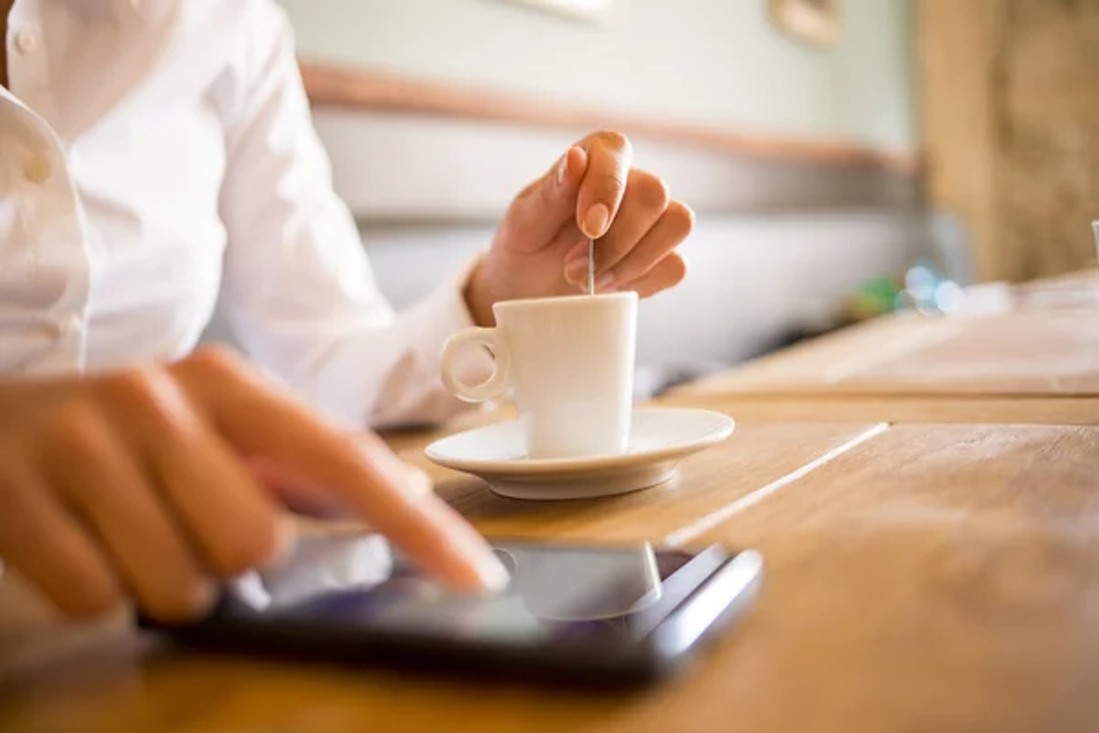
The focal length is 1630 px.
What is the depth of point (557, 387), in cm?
59.4
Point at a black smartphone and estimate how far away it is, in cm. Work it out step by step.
Position in the image: (486, 633)
Endpoints: (140, 622), (755, 594)
Apparent span = √((755 − 140)² + (622 − 594)²) = 616 px
Actual span ≈ 15.9 cm
Distance from the camera = focal length × actual span ÷ apparent span = 1630 × 15.9 ÷ 616 = 42.1 cm
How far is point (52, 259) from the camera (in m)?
0.72
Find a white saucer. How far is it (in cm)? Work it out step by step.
Position in the image: (583, 473)
Endpoints: (429, 459), (729, 433)
Apparent span = √((729 − 429)² + (459 − 433)²) = 301 px
Actual span ≈ 10.7 cm
Distance from the camera = focal length × actual span ÷ apparent span = 1630 × 10.7 ÷ 301 = 57.9 cm
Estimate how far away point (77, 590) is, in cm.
41.2
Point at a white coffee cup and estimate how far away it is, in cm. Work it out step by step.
Position in the image: (559, 371)
Endpoints: (458, 332), (632, 396)
Apparent span = √((632 − 458)² + (396 − 332)²) = 185 px
Actual span ≈ 6.8 cm
Distance from the camera = focal length × actual span ÷ apparent span = 1630 × 6.8 ÷ 185 = 59.9 cm
